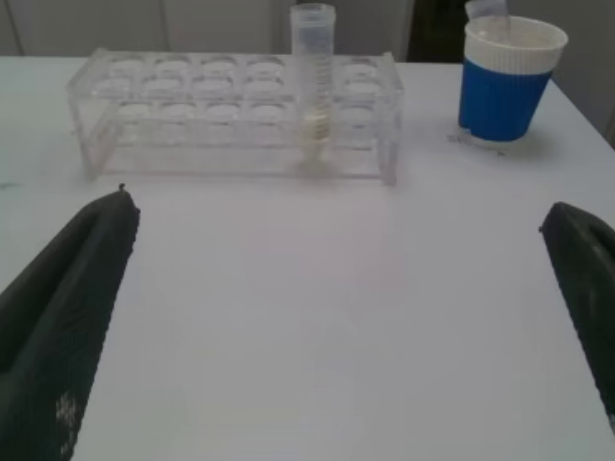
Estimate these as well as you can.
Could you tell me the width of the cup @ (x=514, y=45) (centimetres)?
Approximately 6.3 cm

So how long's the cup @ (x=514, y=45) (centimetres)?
Approximately 10.2 cm

